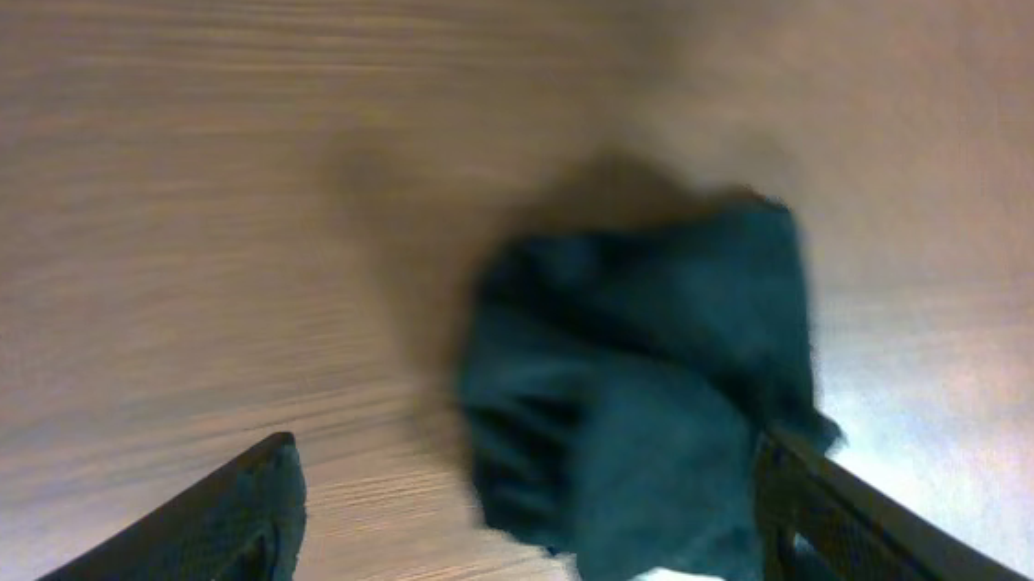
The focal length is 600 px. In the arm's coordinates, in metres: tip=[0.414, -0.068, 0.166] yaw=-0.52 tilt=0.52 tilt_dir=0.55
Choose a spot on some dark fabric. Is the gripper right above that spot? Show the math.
Dark fabric: pixel (634, 366)
Where the gripper would land: (423, 325)
Offset right in the picture ≈ 0.082 m
Offset up in the picture ≈ -0.014 m
Picture right, in the arm's axes = (cos(yaw), sin(yaw)) = (cos(-0.52), sin(-0.52)) = (0.868, -0.497)
Picture up, in the arm's axes = (-sin(yaw), cos(yaw)) = (0.497, 0.868)
Move = offset right × picture right + offset up × picture up = 0.082 × (0.868, -0.497) + (-0.014) × (0.497, 0.868) = (0.064, -0.053) m
New position = tip + move = (0.414, -0.068) + (0.064, -0.053) = (0.478, -0.121) m
Length of the move = √(0.064² + (-0.053)²) = 0.083 m
Lined up (within 0.02 m)? 0.083 ≥ 0.02, so no
